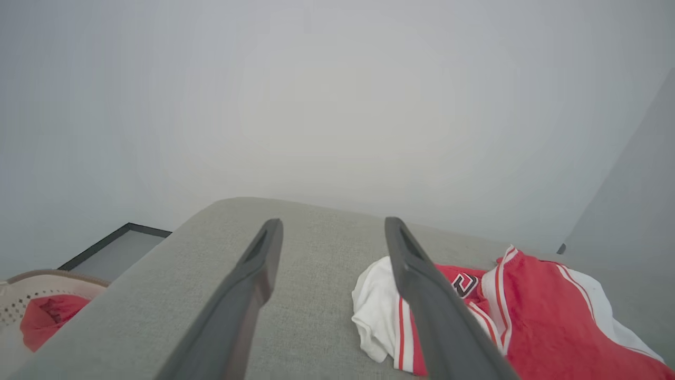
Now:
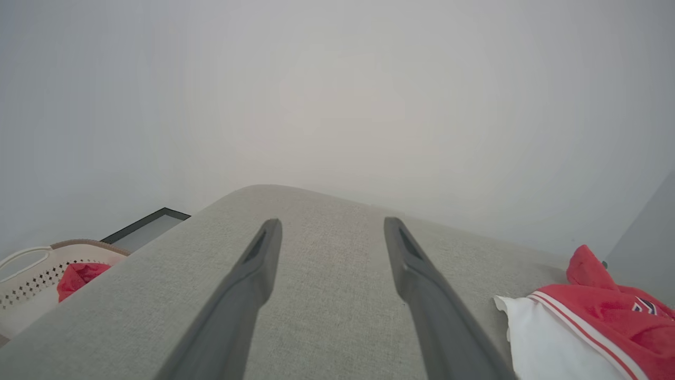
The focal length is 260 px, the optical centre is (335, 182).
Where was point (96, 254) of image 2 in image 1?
[59, 284]
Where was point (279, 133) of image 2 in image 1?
[248, 140]
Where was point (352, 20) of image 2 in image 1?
[316, 25]
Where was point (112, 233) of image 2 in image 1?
[70, 259]
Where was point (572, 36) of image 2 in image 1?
[526, 39]
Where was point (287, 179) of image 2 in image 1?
[260, 186]
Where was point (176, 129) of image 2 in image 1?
[134, 141]
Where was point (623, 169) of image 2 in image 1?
[572, 159]
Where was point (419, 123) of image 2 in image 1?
[388, 125]
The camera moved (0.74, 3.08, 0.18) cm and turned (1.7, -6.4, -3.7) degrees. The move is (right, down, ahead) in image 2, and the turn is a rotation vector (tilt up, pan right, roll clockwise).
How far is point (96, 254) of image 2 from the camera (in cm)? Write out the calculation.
Match in image 1: (59, 284)
Lens distortion: too large to triangulate
Depth ≈ 49.1 cm
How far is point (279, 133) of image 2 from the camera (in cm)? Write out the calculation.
Match in image 1: (248, 140)
Lens distortion: small
Corrected for the turn = (248, 140) rotated by (-1.7, 6.4, 3.7) degrees = (282, 145)
Disparity in y = 145 - 133 = 12 px
Pixels from centre = 145 - 182 = -37 px
Depth = (focal length × move down - pixels from centre × move ahead) / disparity = (260 × 3.08 - (-37) × 0.18) / 12 = (800.8 - (-6.66)) / 12 = 807.46 / 12 = 67.3 cm
